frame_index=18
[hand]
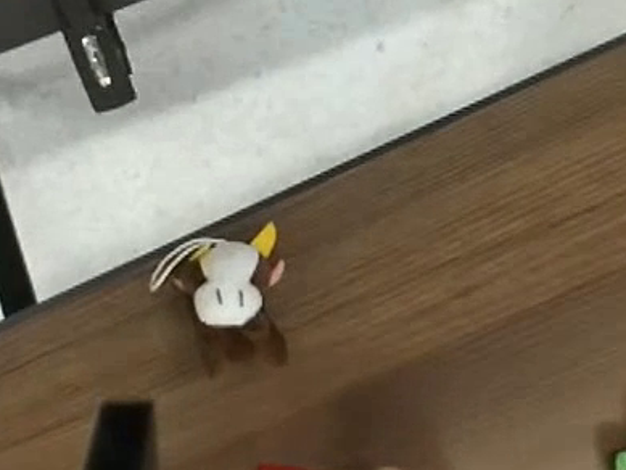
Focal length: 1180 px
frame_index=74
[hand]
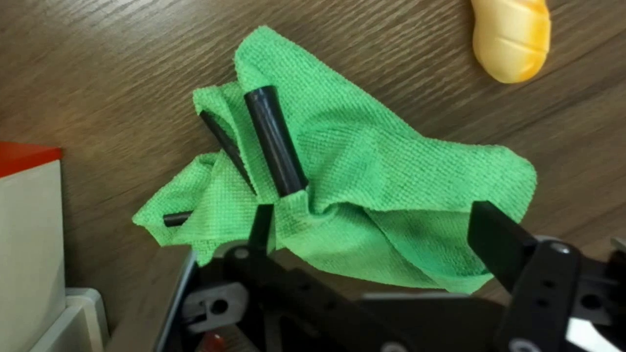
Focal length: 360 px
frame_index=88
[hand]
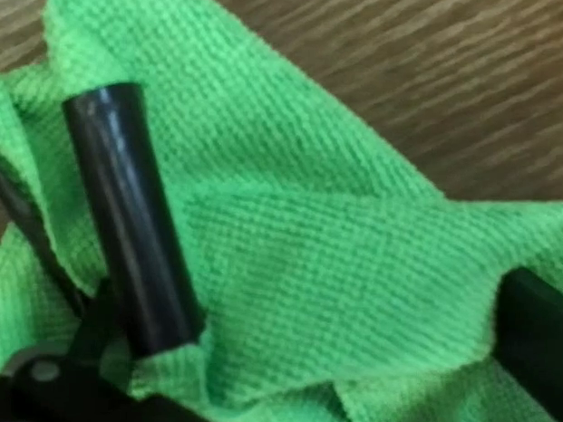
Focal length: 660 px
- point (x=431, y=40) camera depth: 161 mm
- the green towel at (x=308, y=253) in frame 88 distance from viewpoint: 144 mm
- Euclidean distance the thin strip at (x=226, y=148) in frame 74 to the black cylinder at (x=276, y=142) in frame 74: 33 mm
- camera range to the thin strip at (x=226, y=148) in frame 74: 182 mm
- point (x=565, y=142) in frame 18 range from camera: 606 mm
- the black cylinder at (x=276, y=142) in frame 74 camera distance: 163 mm
